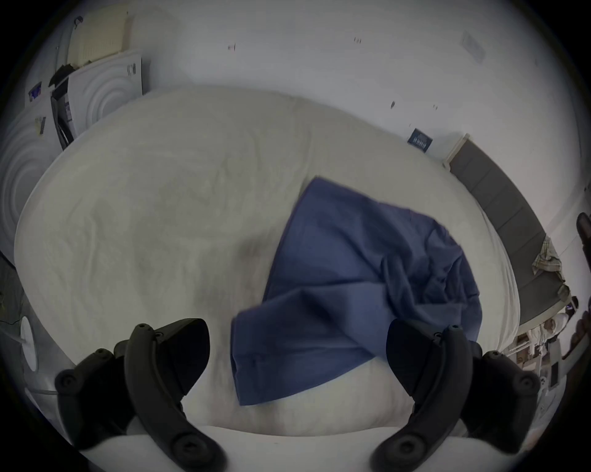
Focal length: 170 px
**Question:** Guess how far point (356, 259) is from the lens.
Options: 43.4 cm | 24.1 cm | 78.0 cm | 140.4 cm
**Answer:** 24.1 cm

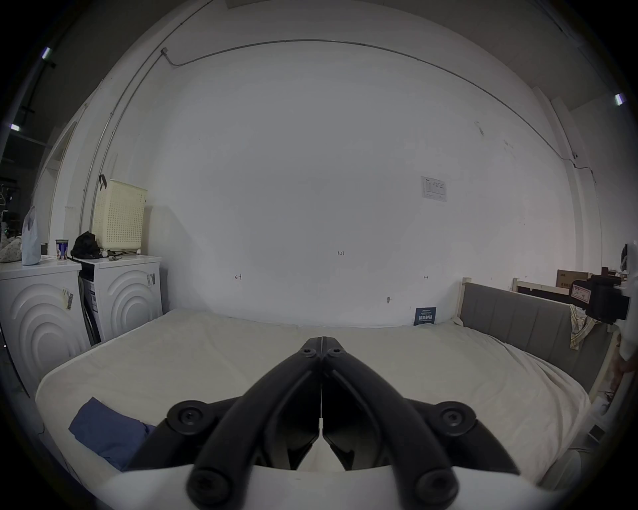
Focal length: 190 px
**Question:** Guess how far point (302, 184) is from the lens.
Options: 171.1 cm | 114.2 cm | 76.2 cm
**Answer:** 114.2 cm

